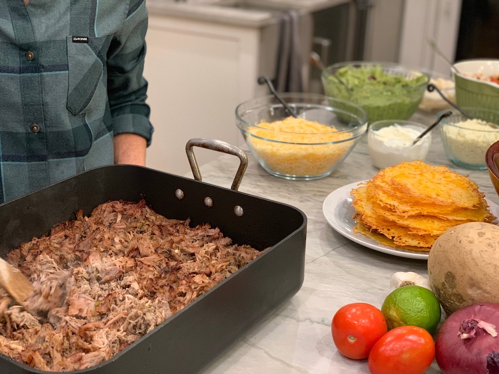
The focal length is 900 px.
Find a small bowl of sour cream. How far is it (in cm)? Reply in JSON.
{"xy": [396, 142], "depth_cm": 173.1}
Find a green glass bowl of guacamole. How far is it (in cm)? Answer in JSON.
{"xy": [377, 88], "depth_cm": 195.0}
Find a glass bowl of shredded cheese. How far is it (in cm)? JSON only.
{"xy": [300, 133], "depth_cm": 168.6}
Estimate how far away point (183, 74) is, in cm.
285.5
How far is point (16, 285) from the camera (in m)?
1.250
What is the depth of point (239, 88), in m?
2.779
